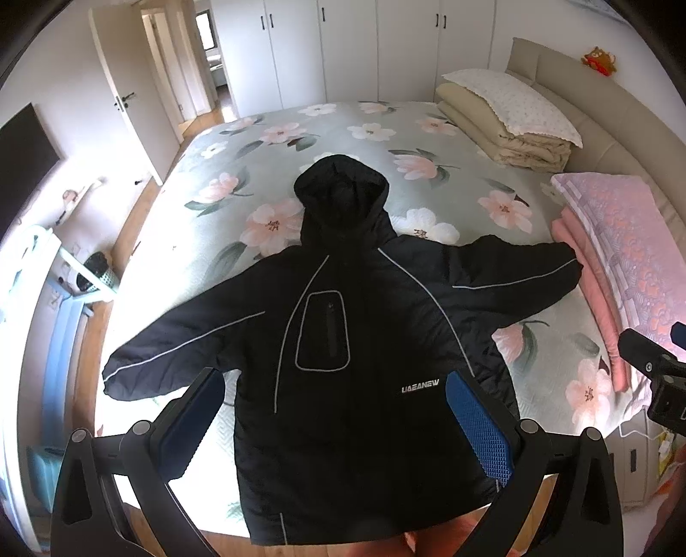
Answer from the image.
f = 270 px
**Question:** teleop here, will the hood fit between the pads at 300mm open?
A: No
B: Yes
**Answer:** B: Yes

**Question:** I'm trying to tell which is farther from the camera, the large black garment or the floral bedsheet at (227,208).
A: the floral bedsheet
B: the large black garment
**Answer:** A: the floral bedsheet

